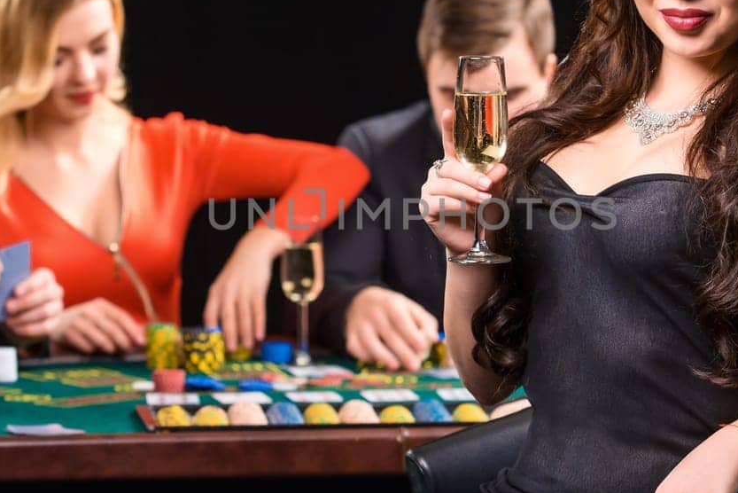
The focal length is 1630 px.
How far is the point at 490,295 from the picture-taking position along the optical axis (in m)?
2.43

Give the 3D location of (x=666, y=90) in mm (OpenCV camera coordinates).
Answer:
(440, -230, 2391)

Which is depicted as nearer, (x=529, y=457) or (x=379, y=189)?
(x=529, y=457)

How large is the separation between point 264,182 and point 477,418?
197cm

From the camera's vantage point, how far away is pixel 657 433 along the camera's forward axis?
2274mm

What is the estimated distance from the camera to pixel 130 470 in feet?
10.7

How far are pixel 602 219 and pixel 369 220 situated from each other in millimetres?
2639

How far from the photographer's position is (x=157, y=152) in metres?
5.16

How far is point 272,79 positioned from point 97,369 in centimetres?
189

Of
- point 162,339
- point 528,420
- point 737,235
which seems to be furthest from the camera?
point 162,339

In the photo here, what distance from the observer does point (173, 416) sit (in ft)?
11.1

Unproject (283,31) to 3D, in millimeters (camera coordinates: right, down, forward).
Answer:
(-306, -765, 5783)

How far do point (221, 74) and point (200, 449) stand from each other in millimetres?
2707

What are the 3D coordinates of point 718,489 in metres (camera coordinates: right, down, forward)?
(0.45, 0.31, 2.10)

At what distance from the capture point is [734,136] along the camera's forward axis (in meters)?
2.22

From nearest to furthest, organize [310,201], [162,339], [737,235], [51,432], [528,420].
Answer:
[737,235]
[528,420]
[51,432]
[162,339]
[310,201]

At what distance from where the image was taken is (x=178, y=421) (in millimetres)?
3373

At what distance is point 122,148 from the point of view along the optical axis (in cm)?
512

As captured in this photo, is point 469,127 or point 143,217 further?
point 143,217

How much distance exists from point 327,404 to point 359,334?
2.43 feet

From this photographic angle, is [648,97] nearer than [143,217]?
Yes

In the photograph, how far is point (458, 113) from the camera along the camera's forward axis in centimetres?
226

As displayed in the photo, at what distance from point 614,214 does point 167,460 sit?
1.31 metres
